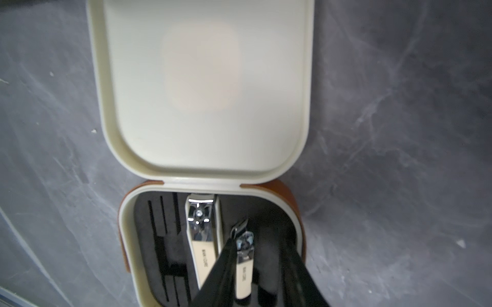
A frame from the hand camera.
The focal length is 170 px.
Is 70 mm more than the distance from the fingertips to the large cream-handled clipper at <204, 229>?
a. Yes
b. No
a. Yes
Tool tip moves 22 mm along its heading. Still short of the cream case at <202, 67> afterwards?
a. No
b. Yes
b. Yes
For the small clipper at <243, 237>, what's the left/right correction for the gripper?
Left by 4 mm.
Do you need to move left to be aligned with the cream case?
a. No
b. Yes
b. Yes
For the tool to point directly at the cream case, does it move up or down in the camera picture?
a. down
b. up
b. up
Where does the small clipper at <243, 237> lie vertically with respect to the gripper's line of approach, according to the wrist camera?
Up by 4 mm.
